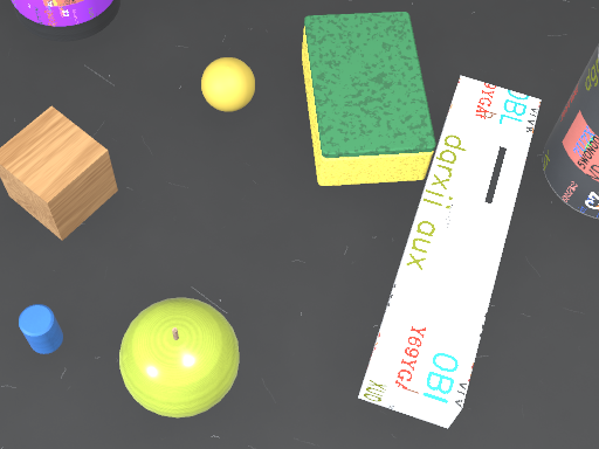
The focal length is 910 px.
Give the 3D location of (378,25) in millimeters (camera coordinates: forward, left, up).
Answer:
(556, -49, 123)

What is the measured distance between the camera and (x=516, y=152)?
51.7 centimetres

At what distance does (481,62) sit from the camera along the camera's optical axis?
0.595 meters

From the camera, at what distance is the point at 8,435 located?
1.531 feet

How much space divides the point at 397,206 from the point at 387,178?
0.058 feet

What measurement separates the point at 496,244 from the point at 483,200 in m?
0.028

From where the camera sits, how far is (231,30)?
1.957 ft

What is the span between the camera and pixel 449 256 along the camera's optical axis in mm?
484

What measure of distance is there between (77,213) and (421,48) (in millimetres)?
248

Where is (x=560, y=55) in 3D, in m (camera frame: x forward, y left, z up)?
(0.601, -0.174, 0.113)

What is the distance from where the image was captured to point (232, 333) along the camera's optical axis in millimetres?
456

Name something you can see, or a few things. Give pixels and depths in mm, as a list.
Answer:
- box [452,255]: 485 mm
- cube [56,172]: 489 mm
- cylinder [41,329]: 464 mm
- ball [228,84]: 539 mm

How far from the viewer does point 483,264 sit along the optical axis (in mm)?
483

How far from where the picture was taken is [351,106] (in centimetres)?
52.6
